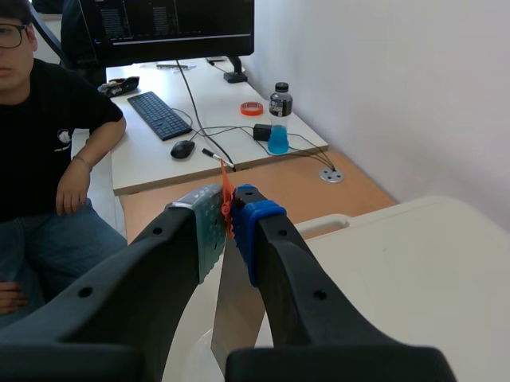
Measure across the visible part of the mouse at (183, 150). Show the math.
Physical size ≈ 6.6 cm
Opposite edges: (171, 150), (193, 150)
Size in the image = 193 - 171 = 22 px
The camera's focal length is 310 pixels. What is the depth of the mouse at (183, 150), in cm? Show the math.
Distance = focal length · physical size / size in the image = 310 · 6.6 / 22 = 93.0 cm
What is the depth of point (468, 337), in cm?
34.5
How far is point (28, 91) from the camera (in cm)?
78.4
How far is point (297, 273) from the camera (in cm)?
7.3
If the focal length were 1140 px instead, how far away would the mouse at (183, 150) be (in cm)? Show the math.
Distance = focal length · physical size / size in the image = 1140 · 6.6 / 22 = 342.0 cm
